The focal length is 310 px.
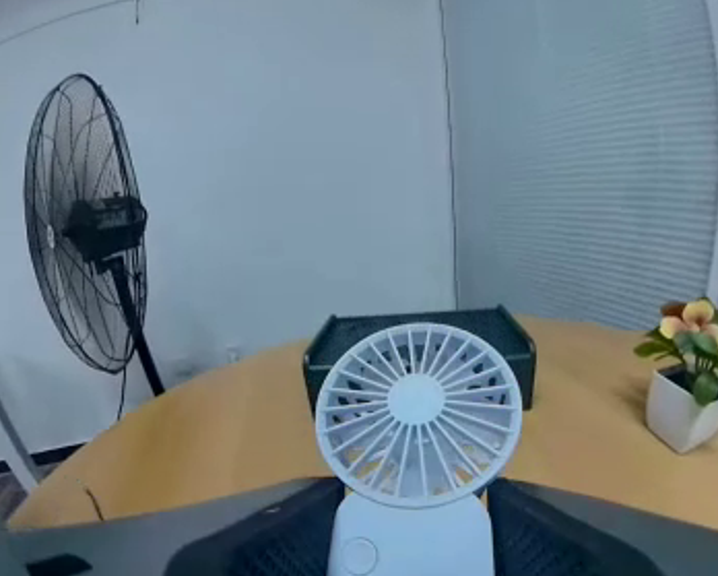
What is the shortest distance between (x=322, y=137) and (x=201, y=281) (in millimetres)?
846

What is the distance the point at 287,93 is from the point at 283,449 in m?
1.494

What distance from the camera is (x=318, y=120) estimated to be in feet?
4.505

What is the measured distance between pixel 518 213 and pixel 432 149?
0.590 metres

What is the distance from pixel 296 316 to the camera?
149.9 cm

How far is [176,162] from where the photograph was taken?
130.1 cm

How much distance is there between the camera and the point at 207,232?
1.375 m

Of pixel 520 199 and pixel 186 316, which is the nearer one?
pixel 520 199

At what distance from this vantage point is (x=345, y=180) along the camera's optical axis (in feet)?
4.679

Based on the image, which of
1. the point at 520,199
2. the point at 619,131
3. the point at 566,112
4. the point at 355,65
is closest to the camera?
the point at 619,131

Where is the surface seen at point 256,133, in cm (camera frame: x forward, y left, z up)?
(134.6, 46.6, 68.8)

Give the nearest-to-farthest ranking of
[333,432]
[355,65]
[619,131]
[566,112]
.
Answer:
1. [333,432]
2. [619,131]
3. [566,112]
4. [355,65]

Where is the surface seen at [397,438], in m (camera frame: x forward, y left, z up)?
(0.097, -0.012, -0.051)

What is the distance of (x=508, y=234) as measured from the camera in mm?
1125

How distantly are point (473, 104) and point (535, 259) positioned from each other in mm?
725

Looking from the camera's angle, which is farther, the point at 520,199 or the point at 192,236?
the point at 192,236

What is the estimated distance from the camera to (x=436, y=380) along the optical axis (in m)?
0.104

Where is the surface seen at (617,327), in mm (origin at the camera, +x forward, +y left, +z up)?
(707, -743, -99)

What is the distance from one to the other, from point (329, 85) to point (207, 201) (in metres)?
0.749

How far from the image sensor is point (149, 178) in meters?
1.288

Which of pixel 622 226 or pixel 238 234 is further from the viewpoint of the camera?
pixel 238 234

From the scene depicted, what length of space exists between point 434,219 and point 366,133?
51.8 cm

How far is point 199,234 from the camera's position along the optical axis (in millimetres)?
1369
